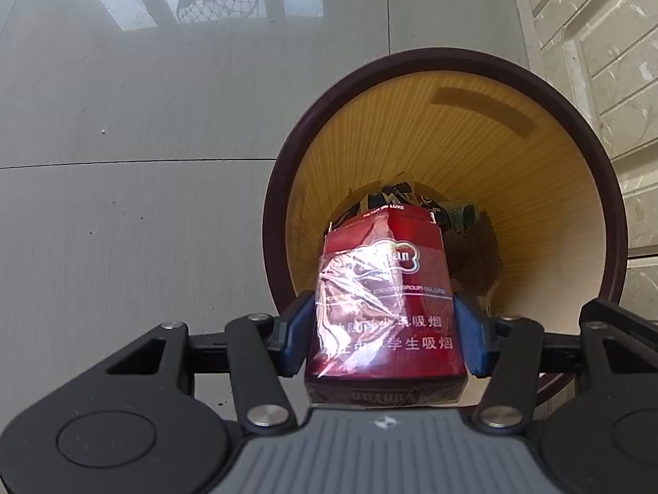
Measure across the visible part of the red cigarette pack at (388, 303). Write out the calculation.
Real span ≈ 4.9 cm
Edge pixels: (315, 307), (452, 301)
Span in the image = √((452 − 315)² + (307 − 301)²) = 137 px
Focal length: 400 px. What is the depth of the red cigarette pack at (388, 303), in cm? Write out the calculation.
Depth = focal length × real span ÷ span in the image = 400 × 4.9 ÷ 137 = 14.3 cm
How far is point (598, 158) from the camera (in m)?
0.27
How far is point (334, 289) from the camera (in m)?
0.14
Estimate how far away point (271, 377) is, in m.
0.07
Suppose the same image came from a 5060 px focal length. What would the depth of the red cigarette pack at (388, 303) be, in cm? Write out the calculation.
Depth = focal length × real span ÷ span in the image = 5060 × 4.9 ÷ 137 = 181.0 cm
